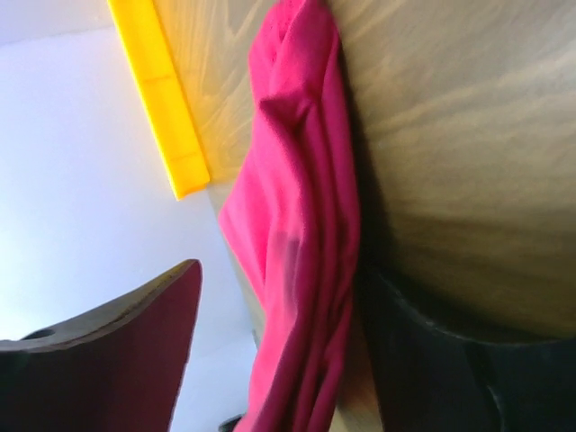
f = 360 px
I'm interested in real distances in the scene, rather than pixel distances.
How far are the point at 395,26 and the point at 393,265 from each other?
I get 74 millimeters.
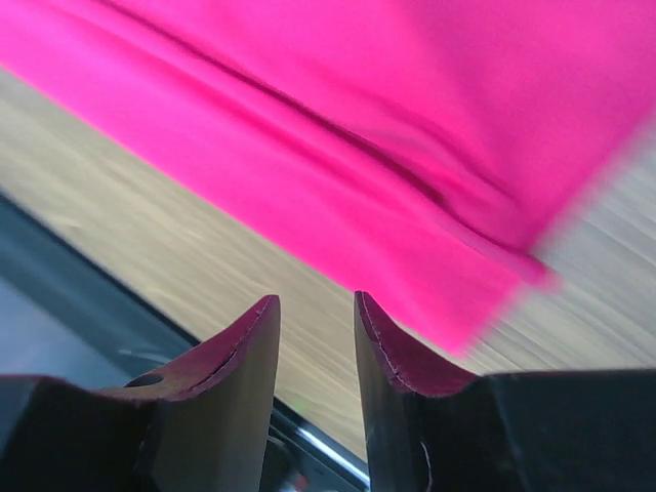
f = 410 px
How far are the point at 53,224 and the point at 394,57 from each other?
I get 353 millimeters.
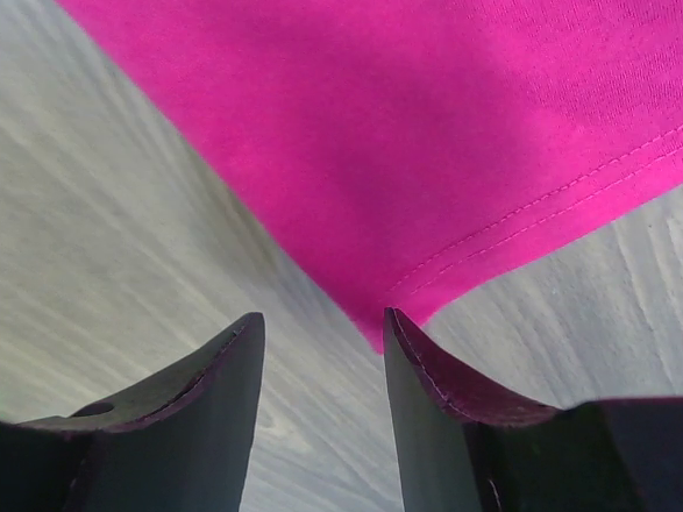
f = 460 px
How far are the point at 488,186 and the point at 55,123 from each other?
I get 126 millimeters.
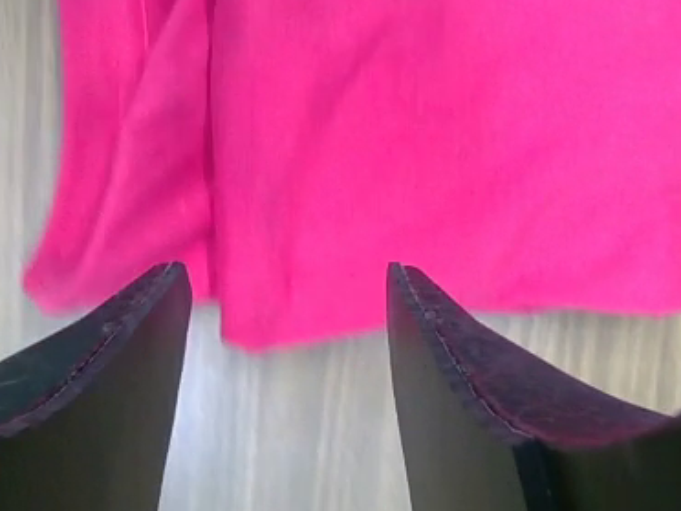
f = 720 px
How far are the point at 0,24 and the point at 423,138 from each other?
I get 149 millimeters.
